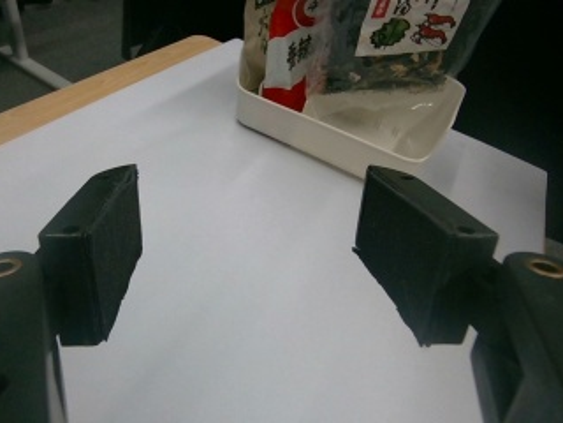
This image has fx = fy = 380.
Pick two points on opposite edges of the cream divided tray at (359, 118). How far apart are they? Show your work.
Real span ≈ 20.8 cm
Opposite edges: (256, 129), (449, 127)
Span in the image = √((449 - 256)² + (129 - 127)²) = 193 px
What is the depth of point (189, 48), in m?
0.647
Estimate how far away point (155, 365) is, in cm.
25.4
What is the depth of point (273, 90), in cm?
42.1
